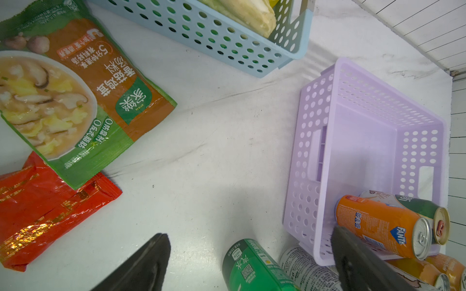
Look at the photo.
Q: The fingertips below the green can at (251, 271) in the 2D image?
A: No.
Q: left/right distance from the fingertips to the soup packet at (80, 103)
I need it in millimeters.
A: Left: 159 mm.
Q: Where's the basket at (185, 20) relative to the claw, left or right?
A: Left.
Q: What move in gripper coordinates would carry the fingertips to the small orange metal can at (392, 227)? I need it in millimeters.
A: Right: 208 mm; down: 108 mm; forward: 91 mm.
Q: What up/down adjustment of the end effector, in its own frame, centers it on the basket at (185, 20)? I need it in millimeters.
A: Up: 120 mm.
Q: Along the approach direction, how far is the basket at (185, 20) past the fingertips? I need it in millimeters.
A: About 143 mm.
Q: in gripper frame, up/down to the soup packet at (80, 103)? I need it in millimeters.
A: Up: 51 mm.
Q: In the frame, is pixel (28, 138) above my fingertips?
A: Yes.
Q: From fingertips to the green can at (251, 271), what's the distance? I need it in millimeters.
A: About 120 mm.
